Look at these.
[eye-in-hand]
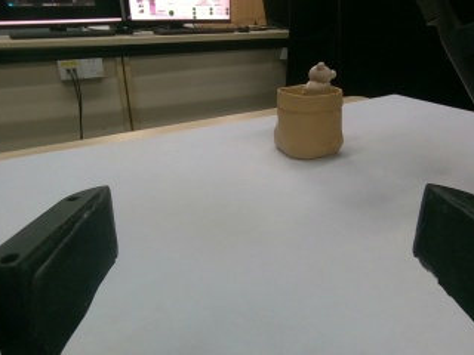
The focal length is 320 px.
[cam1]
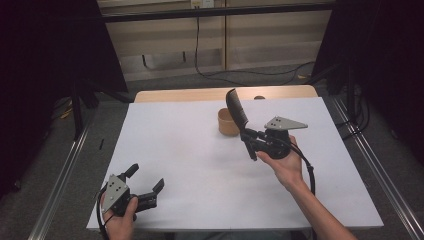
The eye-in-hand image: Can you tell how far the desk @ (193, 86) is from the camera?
1582 millimeters

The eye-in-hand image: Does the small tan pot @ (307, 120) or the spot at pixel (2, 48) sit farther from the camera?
The spot at pixel (2, 48)

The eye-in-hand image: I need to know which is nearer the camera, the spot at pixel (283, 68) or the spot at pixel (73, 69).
The spot at pixel (73, 69)

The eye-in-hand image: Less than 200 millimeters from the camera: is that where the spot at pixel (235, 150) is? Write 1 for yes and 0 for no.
0

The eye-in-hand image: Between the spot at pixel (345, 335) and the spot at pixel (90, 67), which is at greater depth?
The spot at pixel (90, 67)

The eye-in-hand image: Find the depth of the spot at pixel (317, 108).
362 millimeters

